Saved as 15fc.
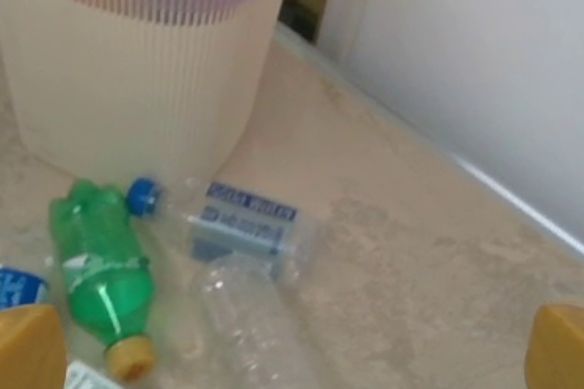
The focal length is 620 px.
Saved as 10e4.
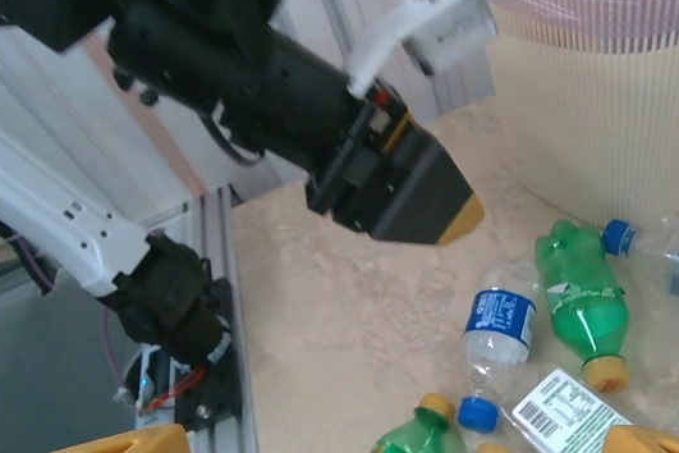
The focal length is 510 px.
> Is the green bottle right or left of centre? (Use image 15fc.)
left
